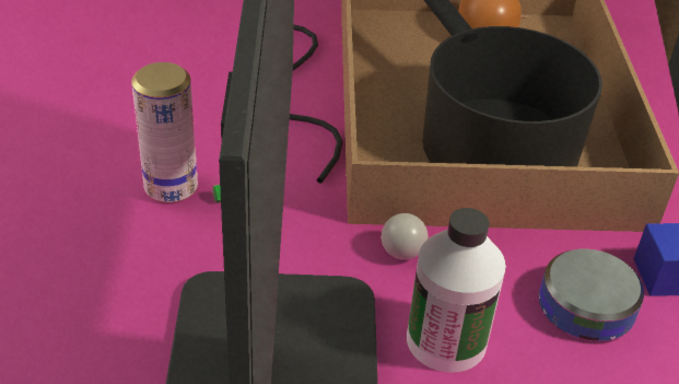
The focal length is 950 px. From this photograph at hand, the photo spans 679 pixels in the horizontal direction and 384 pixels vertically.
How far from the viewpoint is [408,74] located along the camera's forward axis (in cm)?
110.4

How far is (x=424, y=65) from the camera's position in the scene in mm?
1121

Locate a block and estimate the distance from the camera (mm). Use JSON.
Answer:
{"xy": [674, 259], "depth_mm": 832}

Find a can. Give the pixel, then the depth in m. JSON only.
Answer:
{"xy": [590, 294], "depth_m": 0.812}

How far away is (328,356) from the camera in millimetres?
779

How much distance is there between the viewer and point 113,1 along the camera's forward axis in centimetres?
120.2

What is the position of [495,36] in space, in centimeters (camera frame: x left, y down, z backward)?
(-16.7, -16.6, -101.6)

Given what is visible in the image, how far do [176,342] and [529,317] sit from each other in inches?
12.09

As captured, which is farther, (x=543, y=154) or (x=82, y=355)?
(x=543, y=154)

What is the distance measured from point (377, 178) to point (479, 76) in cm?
23.7

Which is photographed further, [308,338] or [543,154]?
[543,154]

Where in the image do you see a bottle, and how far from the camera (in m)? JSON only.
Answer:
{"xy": [455, 294], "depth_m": 0.725}

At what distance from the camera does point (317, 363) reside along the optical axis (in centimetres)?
77.3

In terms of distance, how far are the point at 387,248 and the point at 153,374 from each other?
9.40 inches

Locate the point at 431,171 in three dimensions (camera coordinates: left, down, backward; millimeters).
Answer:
(-84, -19, -871)

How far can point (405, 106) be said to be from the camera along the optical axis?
1057 mm

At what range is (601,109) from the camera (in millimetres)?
1069

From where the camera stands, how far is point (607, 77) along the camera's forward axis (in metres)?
1.074

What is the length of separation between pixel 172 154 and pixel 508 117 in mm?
382
